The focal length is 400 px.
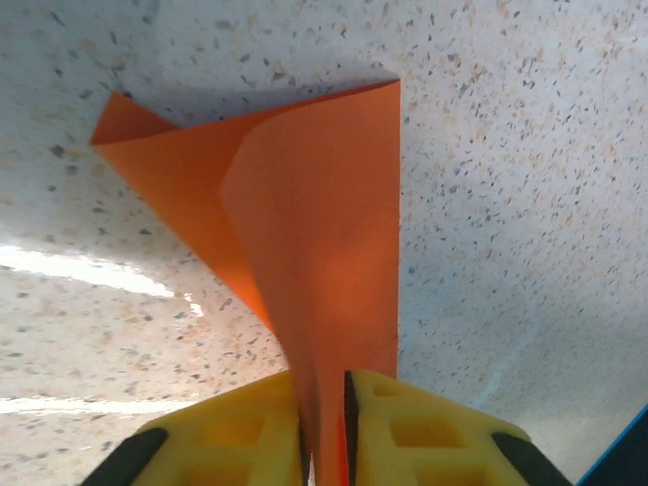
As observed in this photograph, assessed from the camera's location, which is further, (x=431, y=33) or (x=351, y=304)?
(x=351, y=304)

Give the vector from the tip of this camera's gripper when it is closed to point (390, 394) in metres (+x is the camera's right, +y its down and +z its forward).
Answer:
(0.012, -0.005, -0.016)

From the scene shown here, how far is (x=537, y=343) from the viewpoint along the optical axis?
25.2 cm

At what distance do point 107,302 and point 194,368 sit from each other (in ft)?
0.13

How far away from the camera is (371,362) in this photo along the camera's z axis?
6.61 inches

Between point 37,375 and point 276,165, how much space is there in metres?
0.09

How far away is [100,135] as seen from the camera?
0.09 metres

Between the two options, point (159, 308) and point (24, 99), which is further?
point (159, 308)

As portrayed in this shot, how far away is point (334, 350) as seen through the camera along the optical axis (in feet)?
0.48

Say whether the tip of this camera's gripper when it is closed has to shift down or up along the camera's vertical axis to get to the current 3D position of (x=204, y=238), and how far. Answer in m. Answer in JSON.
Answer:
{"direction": "up", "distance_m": 0.035}

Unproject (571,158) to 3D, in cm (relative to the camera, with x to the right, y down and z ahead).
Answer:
(10.9, -3.7, 17.3)

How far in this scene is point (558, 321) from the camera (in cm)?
25.2

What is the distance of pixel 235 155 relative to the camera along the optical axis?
0.10 metres

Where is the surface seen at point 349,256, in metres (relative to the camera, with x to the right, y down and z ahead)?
(0.009, 0.005, 0.132)

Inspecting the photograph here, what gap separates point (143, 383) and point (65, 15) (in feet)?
0.33

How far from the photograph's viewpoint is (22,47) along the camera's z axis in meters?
0.07

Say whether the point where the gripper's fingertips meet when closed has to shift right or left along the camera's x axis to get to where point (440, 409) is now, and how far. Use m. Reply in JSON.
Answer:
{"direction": "right", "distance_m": 0.019}

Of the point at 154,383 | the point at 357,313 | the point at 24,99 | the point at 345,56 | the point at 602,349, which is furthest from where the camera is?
the point at 602,349

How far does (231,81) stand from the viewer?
0.306ft

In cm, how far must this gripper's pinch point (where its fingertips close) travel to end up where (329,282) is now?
4.4

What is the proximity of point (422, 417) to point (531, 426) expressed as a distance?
1.086ft

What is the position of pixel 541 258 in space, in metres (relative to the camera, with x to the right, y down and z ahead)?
(0.112, 0.008, 0.203)

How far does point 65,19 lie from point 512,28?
4.84 inches

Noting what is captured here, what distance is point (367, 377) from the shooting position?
0.08 m

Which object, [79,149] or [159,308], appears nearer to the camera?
[79,149]

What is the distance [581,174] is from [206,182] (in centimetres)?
17.3

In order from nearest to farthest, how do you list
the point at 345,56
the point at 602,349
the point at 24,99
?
the point at 24,99 → the point at 345,56 → the point at 602,349
